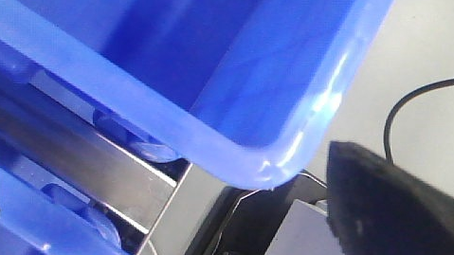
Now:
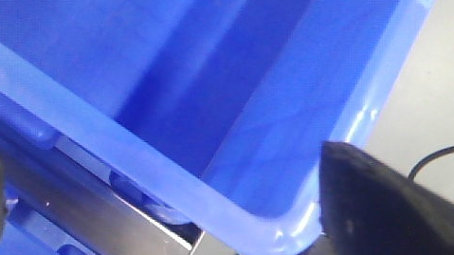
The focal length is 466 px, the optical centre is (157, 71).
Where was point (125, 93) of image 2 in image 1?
[107, 32]
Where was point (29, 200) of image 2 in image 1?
[9, 140]
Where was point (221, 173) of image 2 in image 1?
[209, 107]
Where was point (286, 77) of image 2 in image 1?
[274, 12]
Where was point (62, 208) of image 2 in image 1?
[44, 148]
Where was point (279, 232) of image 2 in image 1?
[265, 162]
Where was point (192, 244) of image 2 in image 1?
[177, 180]
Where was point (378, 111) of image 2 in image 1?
[370, 39]
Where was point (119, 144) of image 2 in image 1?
[100, 75]
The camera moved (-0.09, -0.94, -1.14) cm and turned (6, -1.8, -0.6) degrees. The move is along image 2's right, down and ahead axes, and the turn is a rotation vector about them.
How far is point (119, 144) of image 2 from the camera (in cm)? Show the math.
In image 1: (100, 75)
Lens distortion: small
With the camera's turn undone = (100, 75) rotated by (-6, 1.8, 0.6) degrees = (114, 123)
Parallax in y = 123 − 144 = -21 px
Pixels from centre = 123 − 71 = 52 px
Depth = (focal length × move down − pixels from centre × move ahead) ÷ parallax = (466 × (-0.94) − 52 × (-1.14)) ÷ (-21) = (-438.04 − (-59.28)) ÷ (-21) = -378.76 ÷ (-21) = 18.0 cm
